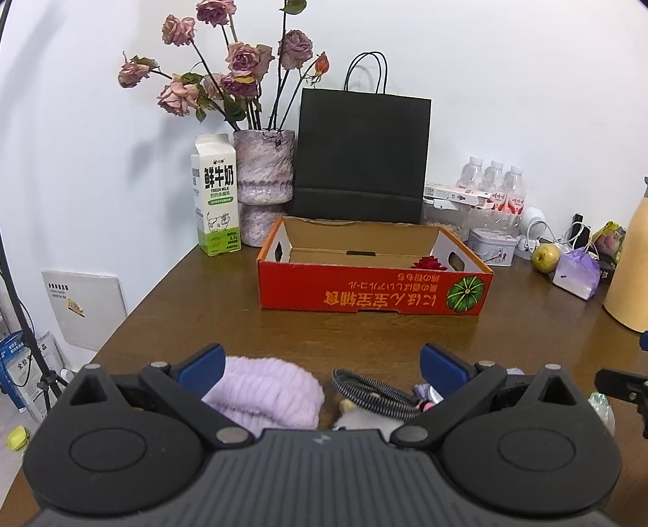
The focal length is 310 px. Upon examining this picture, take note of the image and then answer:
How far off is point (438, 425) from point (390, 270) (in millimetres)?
322

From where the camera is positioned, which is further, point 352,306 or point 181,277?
point 181,277

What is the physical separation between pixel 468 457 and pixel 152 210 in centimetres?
82.6

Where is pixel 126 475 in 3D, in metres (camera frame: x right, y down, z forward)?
(-0.037, 0.039, 0.038)

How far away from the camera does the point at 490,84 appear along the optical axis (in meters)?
0.565

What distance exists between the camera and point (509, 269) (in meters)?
0.588

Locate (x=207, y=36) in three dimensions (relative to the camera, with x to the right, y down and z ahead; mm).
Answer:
(-272, -534, 532)

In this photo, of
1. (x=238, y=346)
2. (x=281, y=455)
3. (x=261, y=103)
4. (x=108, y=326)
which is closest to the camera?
(x=281, y=455)

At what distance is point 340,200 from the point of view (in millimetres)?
580

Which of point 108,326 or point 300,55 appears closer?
point 300,55

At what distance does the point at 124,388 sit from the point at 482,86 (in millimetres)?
809

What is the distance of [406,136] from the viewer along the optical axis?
1.724 feet

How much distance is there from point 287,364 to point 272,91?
0.592 m

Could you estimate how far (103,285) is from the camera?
2.551 ft

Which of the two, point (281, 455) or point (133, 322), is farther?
point (133, 322)

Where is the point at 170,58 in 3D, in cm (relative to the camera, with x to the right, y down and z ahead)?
(-36.9, -49.9, 54.8)

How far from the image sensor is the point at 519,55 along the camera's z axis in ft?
1.709

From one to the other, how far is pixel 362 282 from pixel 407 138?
31.5cm

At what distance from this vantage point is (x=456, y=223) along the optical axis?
1.982 feet

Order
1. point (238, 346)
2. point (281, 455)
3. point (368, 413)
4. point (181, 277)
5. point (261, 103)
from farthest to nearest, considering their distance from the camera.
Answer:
point (261, 103)
point (181, 277)
point (238, 346)
point (368, 413)
point (281, 455)

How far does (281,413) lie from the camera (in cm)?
19.6

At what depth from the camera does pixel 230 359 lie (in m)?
0.248

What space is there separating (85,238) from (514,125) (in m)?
1.242
